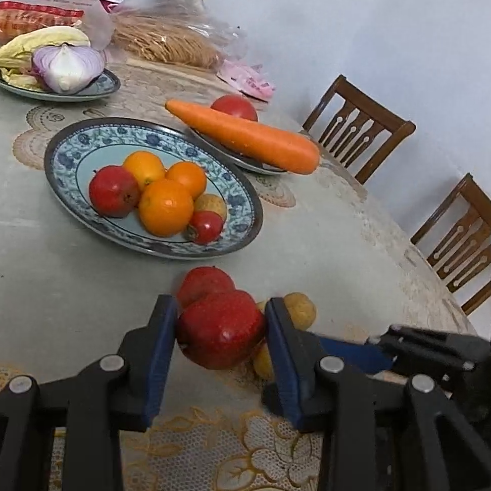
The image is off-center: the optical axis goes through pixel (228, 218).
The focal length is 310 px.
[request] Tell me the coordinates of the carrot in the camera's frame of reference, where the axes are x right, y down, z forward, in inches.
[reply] 1.2, -3.7, 12.7
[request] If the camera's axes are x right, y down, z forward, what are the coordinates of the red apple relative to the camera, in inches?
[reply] 0.0, 1.5, 4.0
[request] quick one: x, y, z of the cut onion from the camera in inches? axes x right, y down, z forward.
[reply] -6.3, -6.7, 10.6
